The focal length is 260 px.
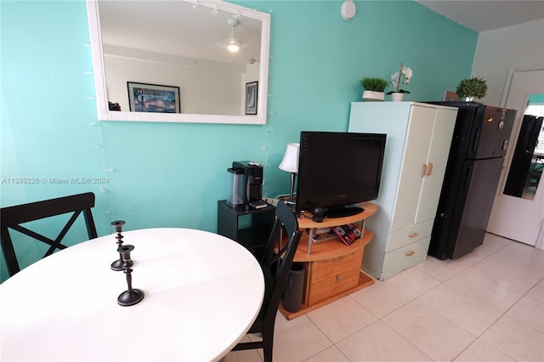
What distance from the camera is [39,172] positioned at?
1437 mm

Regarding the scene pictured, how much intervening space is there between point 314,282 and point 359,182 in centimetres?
87

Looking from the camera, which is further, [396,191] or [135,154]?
[396,191]

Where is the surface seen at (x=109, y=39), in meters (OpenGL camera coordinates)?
(-0.90, 0.78, -1.45)

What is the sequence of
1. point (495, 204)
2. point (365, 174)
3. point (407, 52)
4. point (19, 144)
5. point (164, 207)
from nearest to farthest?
1. point (19, 144)
2. point (164, 207)
3. point (365, 174)
4. point (407, 52)
5. point (495, 204)

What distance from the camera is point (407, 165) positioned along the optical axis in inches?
85.0

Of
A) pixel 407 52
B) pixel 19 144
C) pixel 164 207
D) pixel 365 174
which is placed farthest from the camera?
pixel 407 52

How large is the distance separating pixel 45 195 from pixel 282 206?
133 cm

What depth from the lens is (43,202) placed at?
1286mm

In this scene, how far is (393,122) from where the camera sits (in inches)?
84.4

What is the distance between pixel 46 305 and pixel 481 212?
11.6 feet

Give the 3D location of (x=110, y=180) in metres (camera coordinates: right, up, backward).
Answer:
(-1.00, 0.00, -1.62)

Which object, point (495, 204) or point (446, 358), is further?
point (495, 204)

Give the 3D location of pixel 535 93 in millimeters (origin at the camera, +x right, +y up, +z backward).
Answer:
(3068, 1023, -3051)

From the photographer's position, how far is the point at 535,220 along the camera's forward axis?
3135 millimetres

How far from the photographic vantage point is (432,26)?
2850mm

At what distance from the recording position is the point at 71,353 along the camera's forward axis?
71cm

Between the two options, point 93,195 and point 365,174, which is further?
point 365,174

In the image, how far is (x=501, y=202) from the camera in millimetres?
3395

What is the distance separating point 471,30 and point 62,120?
14.3 ft

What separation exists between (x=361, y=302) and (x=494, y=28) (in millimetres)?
3650

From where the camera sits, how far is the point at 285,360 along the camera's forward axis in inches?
60.8

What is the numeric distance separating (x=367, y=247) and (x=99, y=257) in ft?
7.02
